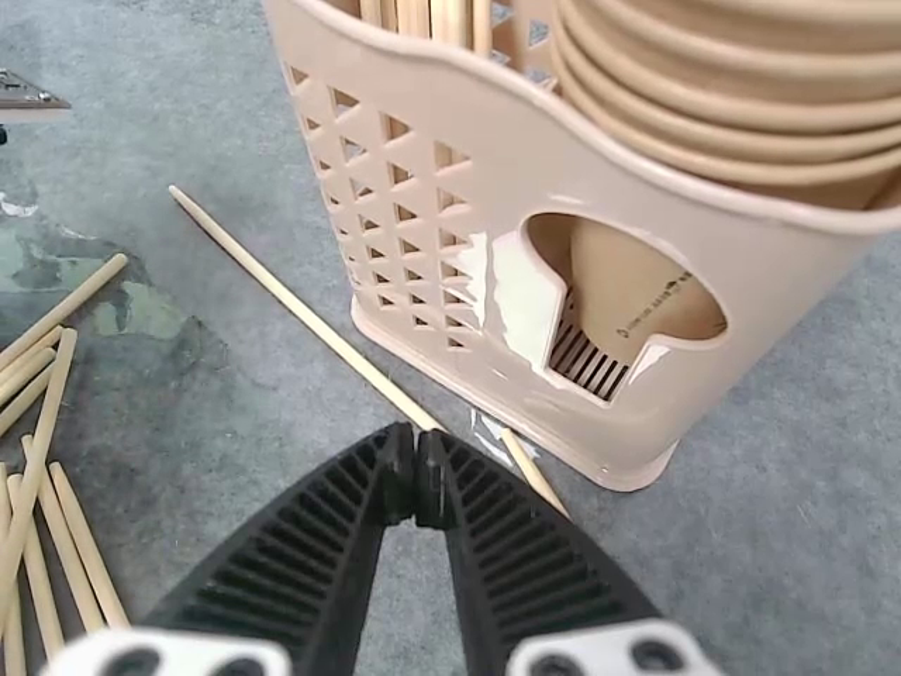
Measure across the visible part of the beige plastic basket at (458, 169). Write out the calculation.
Actual size ~ 13.2 cm
Opposite edges: (284, 69), (762, 354)
Apparent size = sqrt((762 - 284)**2 + (354 - 69)**2) = 557 px
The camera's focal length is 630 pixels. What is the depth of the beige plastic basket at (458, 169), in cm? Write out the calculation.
Distance from the camera = focal length * actual size / apparent size = 630 * 13.2 / 557 = 14.9 cm
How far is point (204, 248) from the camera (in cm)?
29.3
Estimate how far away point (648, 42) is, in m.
0.10
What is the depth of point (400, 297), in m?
0.23
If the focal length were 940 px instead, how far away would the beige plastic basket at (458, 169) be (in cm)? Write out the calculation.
Distance from the camera = focal length * actual size / apparent size = 940 * 13.2 / 557 = 22.3 cm
